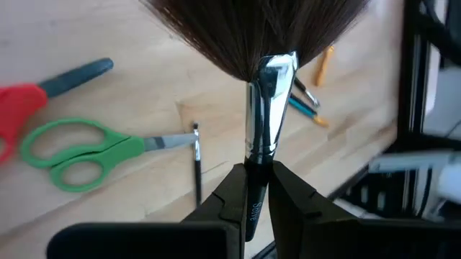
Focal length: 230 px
Stretching a string straight from the camera to each, which of the thin dark brush at x=197, y=169 or the large brush at x=270, y=101 needs less string?
Answer: the large brush
If the large brush at x=270, y=101 started tipping sideways toward the thin dark brush at x=197, y=169, which side of the large brush at x=270, y=101, right or left as the camera sees it, would need a brace?
Answer: left
Suppose the robot spins its wrist half a turn around the camera's viewing axis. Would the thin dark brush at x=197, y=169 then appear right or left of the large brush at x=270, y=101?
Answer: right
Consider two claims. First: the thin dark brush at x=197, y=169 is farther from the lens than the large brush at x=270, y=101. Second: the large brush at x=270, y=101 is farther from the lens than the thin dark brush at x=197, y=169. Which one is correct, the second claim or the first claim?
Answer: the first claim
